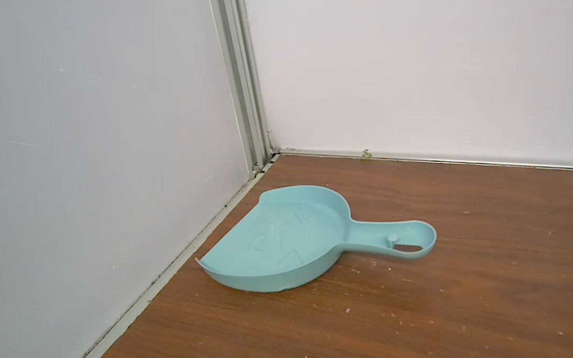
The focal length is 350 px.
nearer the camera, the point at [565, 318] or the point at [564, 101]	The point at [565, 318].
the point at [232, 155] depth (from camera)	49.7 cm.
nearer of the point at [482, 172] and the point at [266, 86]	The point at [482, 172].
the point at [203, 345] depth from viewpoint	25.6 cm.
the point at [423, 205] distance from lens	35.7 cm.
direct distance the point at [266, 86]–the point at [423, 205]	29.2 cm.
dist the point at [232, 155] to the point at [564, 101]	41.3 cm.
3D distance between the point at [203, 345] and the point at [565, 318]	25.5 cm.
